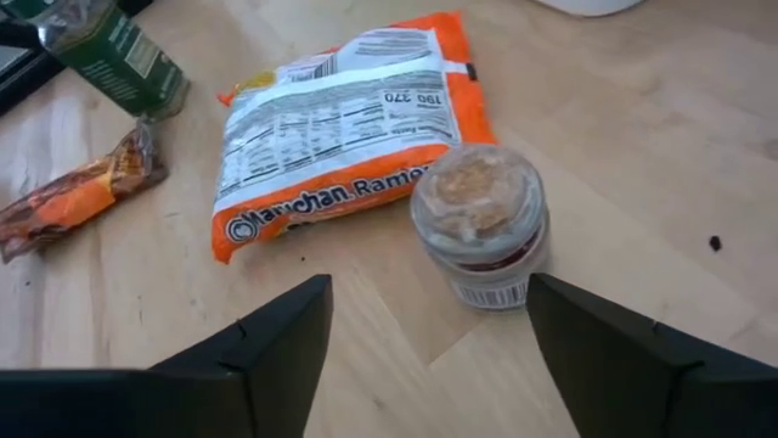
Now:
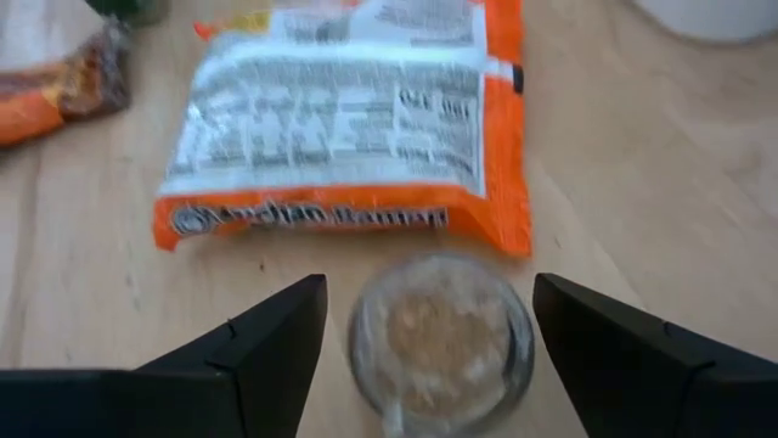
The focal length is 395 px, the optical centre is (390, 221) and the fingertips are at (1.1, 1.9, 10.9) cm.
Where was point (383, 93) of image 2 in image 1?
[373, 99]
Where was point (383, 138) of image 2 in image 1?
[379, 127]
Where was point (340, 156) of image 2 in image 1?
[351, 145]
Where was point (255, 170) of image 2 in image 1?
[287, 171]
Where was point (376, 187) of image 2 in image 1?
[382, 158]
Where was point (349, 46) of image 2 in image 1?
[340, 74]
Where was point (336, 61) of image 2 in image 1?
[332, 86]
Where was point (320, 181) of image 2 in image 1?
[338, 166]
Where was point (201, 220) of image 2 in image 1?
[249, 226]
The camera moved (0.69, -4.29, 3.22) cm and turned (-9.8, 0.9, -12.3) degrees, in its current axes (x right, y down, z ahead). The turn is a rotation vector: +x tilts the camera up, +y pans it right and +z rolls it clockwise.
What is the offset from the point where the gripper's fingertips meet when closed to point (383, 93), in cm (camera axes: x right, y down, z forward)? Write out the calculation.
Match in image 1: (373, 99)
Lens distortion: small
Corrected for the turn = (373, 99) rotated by (9.8, -0.9, 12.3) degrees = (401, 19)
Disparity in y = 19 - 93 = -74 px
Pixels from centre = 19 - 221 = -202 px
Depth = (focal length · move down - pixels from centre · move ahead) / disparity = (395 · (-4.29) - (-202) · 3.22) / (-74) = (-1694.55 - (-650.44)) / (-74) = -1044.11 / (-74) = 14.1 cm
Right of the camera = (x - centre x) · depth / focal length = (383 - 390) · 14.1 / 395 = -0.2 cm
Down from the camera = (y - centre y) · depth / focal length = (93 - 221) · 14.1 / 395 = -4.6 cm
Offset = (right, down, depth) - fingertips = (-0.2, -4.6, 14.1) - (1.1, 1.9, 10.9) = (-1.3, -6.5, 3.2) cm
Between the fingers? no
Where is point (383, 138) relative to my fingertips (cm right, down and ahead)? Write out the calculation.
Match in image 1: (379, 127)
Lens distortion: small
Corrected for the turn = (379, 127) rotated by (9.8, -0.9, 12.3) degrees = (401, 51)
Disparity in y = 51 - 138 = -87 px
Pixels from centre = 51 - 221 = -170 px
Depth = (focal length · move down - pixels from centre · move ahead) / disparity = (395 · (-4.29) - (-170) · 3.22) / (-87) = (-1694.55 - (-547.4)) / (-87) = -1147.15 / (-87) = 13.2 cm
Right of the camera = (x - centre x) · depth / focal length = (383 - 390) · 13.2 / 395 = -0.2 cm
Down from the camera = (y - centre y) · depth / focal length = (138 - 221) · 13.2 / 395 = -2.8 cm
Offset = (right, down, depth) - fingertips = (-0.2, -2.8, 13.2) - (1.1, 1.9, 10.9) = (-1.3, -4.7, 2.3) cm
Between the fingers? no
